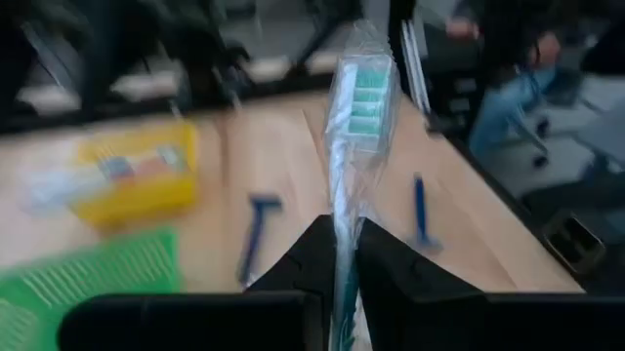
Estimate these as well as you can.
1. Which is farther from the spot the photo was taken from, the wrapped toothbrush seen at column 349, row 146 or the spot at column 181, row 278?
spot at column 181, row 278
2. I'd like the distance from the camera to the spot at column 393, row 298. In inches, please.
2.6
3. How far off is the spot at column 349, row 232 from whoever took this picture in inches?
4.0
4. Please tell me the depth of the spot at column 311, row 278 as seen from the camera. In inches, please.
2.6
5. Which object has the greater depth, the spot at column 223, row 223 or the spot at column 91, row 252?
spot at column 223, row 223
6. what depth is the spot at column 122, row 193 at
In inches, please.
14.0
